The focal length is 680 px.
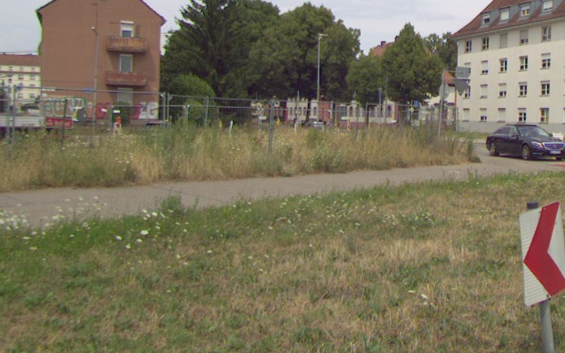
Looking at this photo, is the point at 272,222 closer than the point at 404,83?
Yes

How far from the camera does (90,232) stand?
8.19m

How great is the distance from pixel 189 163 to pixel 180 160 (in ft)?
0.69

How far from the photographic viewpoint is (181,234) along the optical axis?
8638mm

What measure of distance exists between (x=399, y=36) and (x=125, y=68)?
27408 mm

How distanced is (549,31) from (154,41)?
38.3 meters

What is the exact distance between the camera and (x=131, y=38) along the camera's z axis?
58.1 meters

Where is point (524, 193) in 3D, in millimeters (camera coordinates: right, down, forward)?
(4752, 337, 12853)

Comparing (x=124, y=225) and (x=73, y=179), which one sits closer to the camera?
(x=124, y=225)

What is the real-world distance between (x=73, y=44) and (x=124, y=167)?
46.6 m

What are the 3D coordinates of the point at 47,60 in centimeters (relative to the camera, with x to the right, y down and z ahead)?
(-1888, -923, 5749)

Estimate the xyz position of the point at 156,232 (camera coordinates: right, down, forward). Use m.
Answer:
(-1.46, 0.63, 8.35)

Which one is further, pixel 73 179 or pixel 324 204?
pixel 73 179

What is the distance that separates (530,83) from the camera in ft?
223

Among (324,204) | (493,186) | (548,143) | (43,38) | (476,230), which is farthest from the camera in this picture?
(43,38)

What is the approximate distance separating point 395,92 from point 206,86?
61.6 feet

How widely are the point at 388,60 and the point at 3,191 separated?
58.1 metres

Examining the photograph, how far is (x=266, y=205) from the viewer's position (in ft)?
36.2

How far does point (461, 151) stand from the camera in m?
24.2

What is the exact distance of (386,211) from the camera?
10.4 metres

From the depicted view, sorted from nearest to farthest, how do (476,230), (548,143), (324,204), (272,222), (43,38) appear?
(476,230) < (272,222) < (324,204) < (548,143) < (43,38)

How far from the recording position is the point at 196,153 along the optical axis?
54.0ft

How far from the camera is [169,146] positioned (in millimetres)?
16503
